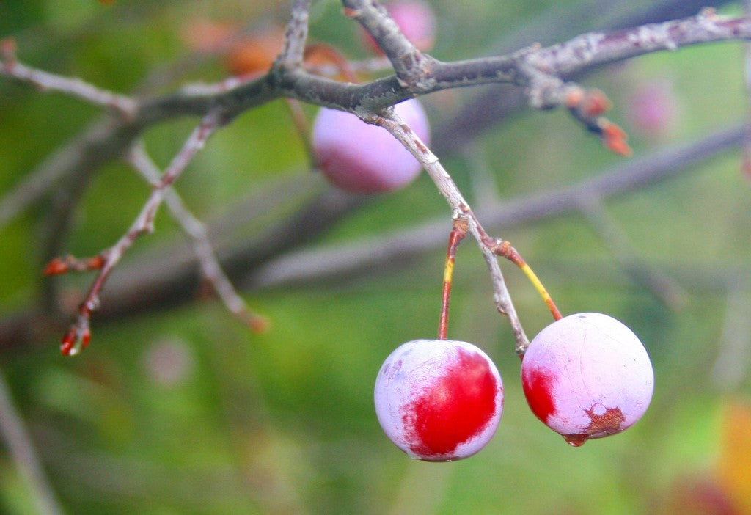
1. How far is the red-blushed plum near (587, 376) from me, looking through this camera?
15.6 cm
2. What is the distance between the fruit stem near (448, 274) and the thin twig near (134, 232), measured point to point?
6.5 cm
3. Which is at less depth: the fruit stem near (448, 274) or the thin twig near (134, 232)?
The fruit stem
